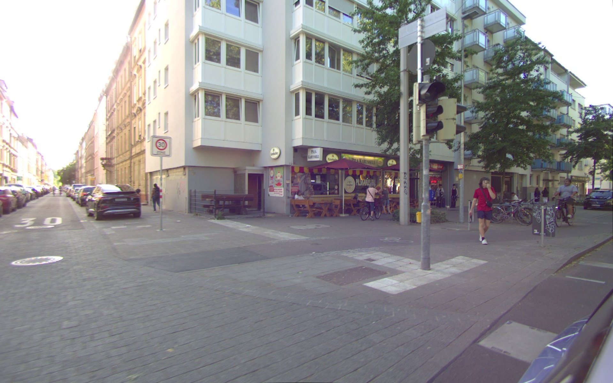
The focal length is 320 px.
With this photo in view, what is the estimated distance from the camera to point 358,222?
1294cm

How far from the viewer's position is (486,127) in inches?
827

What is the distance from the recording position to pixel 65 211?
1824 centimetres

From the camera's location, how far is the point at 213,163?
1732 cm

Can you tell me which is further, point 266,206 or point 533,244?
point 266,206

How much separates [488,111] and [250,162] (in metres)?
19.0

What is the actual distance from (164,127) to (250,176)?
20.7 ft

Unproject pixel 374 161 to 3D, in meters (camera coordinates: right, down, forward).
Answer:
(4.56, -1.63, 20.22)

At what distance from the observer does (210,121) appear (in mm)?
16018

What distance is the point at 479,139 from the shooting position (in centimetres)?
1966

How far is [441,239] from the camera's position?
28.9ft

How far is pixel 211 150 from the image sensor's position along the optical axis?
17240mm

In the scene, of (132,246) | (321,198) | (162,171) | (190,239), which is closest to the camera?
(132,246)

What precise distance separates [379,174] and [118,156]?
101 ft

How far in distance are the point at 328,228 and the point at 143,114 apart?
2104 cm

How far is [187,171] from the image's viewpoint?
1668cm

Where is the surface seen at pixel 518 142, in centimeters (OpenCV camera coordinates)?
(1213, -247, 1784)

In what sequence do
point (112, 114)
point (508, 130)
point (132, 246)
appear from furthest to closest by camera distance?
point (112, 114)
point (508, 130)
point (132, 246)

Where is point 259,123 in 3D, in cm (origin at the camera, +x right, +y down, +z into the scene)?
(-238, -346, 1764)

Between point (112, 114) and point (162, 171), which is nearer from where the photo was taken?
point (162, 171)

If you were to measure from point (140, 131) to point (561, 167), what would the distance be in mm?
46049

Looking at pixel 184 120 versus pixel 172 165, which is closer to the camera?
pixel 184 120

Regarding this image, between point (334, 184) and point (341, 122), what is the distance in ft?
12.1
